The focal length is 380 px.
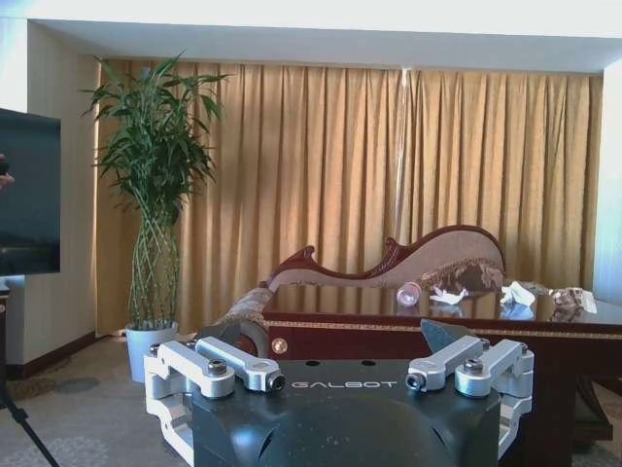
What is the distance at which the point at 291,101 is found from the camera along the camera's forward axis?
317.8 cm

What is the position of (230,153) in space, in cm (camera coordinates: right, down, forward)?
(-68.1, -71.6, 319.2)

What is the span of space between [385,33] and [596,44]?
1.376m

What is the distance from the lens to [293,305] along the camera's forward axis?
1.159 meters

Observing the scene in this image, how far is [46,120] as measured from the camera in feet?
7.495

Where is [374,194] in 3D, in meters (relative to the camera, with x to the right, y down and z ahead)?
(0.516, -0.373, 3.178)

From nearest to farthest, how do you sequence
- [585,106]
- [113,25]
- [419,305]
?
[419,305] < [113,25] < [585,106]

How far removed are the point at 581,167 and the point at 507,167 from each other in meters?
0.604

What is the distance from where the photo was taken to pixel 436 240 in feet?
8.707

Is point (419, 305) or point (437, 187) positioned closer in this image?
point (419, 305)

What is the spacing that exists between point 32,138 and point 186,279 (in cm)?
146.1

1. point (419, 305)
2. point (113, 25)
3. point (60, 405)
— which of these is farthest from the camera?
point (113, 25)

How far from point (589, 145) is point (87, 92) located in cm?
409.0

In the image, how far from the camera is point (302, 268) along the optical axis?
104.60 inches

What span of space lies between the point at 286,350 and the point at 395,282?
1607 millimetres

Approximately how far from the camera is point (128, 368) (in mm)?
2667

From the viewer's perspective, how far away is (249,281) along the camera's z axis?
3.239m

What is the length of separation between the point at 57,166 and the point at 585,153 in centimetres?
394.3

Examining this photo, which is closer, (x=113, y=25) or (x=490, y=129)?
(x=113, y=25)

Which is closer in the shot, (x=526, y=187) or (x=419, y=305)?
(x=419, y=305)

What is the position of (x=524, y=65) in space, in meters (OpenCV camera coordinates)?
(1.615, -1.321, 2.890)

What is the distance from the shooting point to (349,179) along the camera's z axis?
319.9 centimetres

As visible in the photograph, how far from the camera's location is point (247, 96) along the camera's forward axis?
124.95 inches
